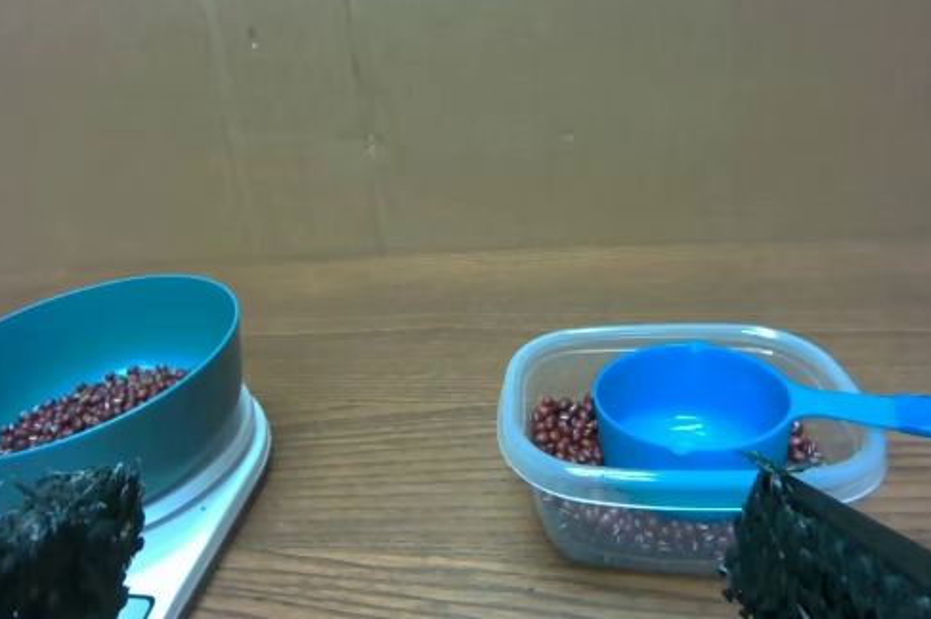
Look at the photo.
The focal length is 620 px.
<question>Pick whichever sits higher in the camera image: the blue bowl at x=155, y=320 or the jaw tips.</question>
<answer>The blue bowl at x=155, y=320 is higher in the camera image.</answer>
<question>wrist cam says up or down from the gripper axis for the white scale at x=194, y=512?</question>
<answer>In the wrist camera image, pointing straight at the white scale requires the gripper to move down.</answer>
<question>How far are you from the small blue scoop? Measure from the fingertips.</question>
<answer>From the fingertips, the distance to the small blue scoop comes to 10.4 inches.</answer>
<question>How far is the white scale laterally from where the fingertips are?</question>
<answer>I need to move sideways to line up with the white scale, and the move is 5.1 inches left.</answer>
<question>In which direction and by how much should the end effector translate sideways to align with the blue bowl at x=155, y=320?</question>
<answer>The lateral shift required before the jaws line up with the blue bowl at x=155, y=320 is 7.3 inches left.</answer>
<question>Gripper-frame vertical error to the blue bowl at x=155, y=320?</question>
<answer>The TCP, moving up or down in the tool frame to center on the blue bowl at x=155, y=320, needs to go 4.7 inches down.</answer>
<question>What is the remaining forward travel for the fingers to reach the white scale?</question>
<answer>The forward distance from the fingertips along the gripper's pointing direction to the white scale is 6.4 inches.</answer>
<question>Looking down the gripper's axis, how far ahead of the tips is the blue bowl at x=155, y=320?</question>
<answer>To be level with the blue bowl at x=155, y=320, the gripper must still advance 10.7 inches.</answer>
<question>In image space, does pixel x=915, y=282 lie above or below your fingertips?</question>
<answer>Pixel x=915, y=282 appears above the fingertips in the frame.</answer>
